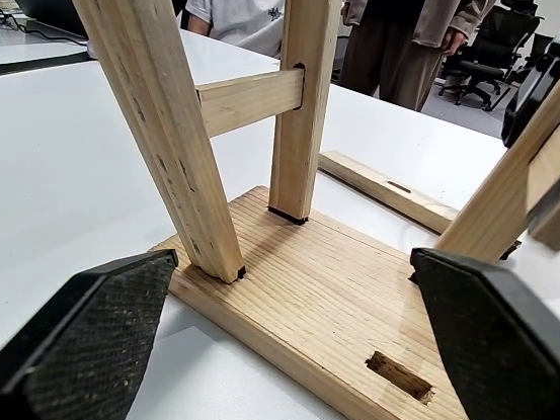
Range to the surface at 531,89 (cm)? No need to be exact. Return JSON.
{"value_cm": 20}
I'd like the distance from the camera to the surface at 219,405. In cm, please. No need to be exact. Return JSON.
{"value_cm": 15}
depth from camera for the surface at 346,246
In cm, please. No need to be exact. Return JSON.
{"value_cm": 25}
